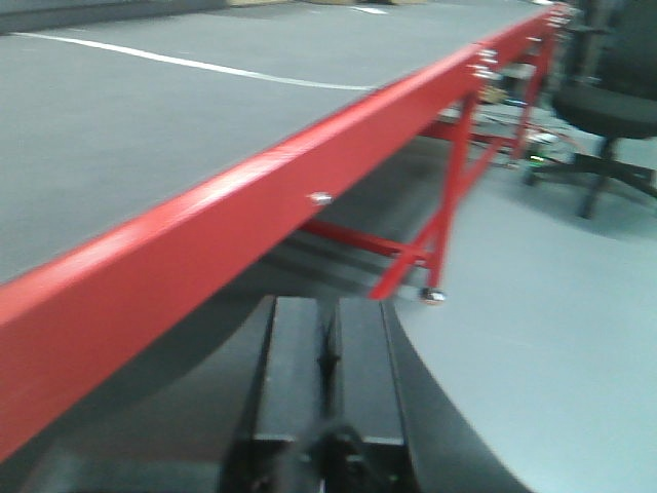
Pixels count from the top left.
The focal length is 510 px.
- Can you tell how much farther the camera is from pixel (611, 470) than from pixel (280, 187)? Reply in plain English.
- Just about 80.5cm.
- Can you tell how far pixel (288, 402) is from the camera? Reply in plain English.
- I'd say 8.5cm.
- What's the depth of pixel (143, 295) in this frame? Reply in plain English.
- That's 38.2cm.
- Can you estimate how far pixel (280, 187) is from pixel (245, 467)? Reply in plain English.
- I'd say 46.2cm.
- depth from camera for pixel (245, 467)
Reply in plain English.
- It's about 7.2cm away.
- Need to know if pixel (153, 210) is further from the camera than pixel (23, 150). (yes/no)
- no
- Estimate the distance that separates pixel (143, 295) and pixel (611, 470). Reply in plain English.
- Around 143.9cm, point to point.
- For the log: distance between pixel (153, 210) and pixel (23, 150)? Reply in plain English.
- Straight line: 23.8cm.
